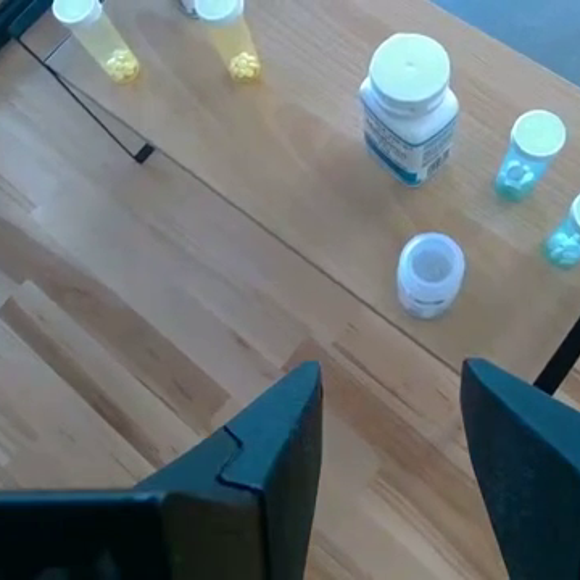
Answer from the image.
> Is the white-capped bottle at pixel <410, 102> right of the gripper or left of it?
right
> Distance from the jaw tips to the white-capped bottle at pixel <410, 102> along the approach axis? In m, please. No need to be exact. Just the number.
0.17
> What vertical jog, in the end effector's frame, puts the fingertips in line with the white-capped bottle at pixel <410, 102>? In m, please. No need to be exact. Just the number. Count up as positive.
0.05
